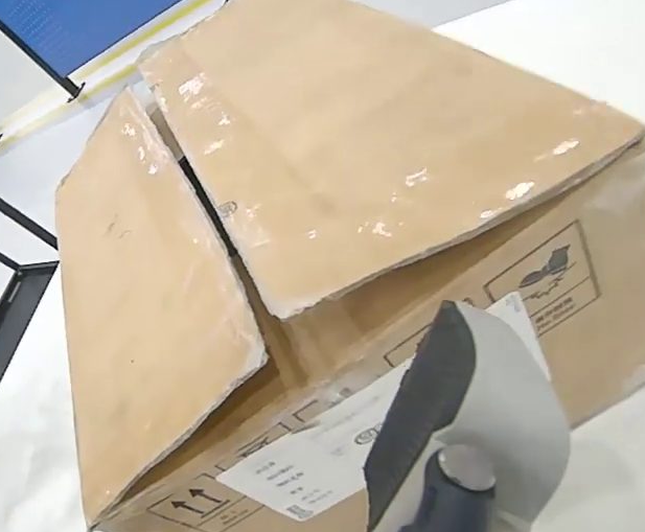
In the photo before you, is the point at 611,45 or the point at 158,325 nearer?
the point at 158,325

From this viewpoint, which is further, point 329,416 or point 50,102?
point 50,102

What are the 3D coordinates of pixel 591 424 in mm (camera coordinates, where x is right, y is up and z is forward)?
(133, -84, 288)

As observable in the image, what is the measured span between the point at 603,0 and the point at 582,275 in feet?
1.044

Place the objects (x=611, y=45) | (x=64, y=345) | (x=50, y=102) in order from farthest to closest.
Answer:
(x=50, y=102)
(x=64, y=345)
(x=611, y=45)

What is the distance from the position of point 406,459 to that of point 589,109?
14.0 centimetres

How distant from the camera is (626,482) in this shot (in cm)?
26.9

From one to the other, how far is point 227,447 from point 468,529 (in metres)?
0.135

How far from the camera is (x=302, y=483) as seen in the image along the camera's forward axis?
230mm

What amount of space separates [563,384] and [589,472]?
5.8 cm

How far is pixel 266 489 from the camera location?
8.77 inches

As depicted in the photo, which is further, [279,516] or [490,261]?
[279,516]

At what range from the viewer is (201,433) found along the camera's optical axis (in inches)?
7.67

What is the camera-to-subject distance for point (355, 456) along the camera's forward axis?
0.762 feet

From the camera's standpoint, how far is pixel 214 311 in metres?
0.199

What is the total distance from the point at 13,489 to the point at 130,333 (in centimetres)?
39.2

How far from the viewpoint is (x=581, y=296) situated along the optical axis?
0.703 feet

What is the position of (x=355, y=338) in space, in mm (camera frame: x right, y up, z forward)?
(11, -29, 189)

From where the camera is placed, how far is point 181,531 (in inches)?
8.68

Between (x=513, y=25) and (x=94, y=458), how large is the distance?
459 millimetres

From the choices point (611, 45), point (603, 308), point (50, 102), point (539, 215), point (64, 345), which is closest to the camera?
point (539, 215)

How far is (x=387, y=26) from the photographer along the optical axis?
0.254 meters

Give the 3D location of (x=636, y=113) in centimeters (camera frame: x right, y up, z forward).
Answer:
(19.2, 9.2, 36.3)
